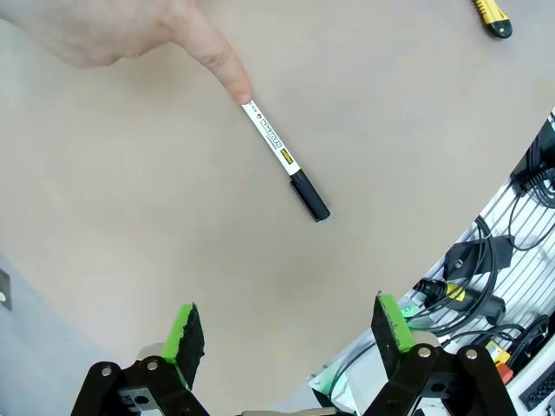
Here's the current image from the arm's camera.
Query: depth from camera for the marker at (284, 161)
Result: Roughly 27.3 cm from the viewpoint.
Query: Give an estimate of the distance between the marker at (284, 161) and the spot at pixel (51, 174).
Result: Around 25.0 cm, point to point.
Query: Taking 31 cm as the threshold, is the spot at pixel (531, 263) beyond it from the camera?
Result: Yes
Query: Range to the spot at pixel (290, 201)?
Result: Close to 28.7 cm.
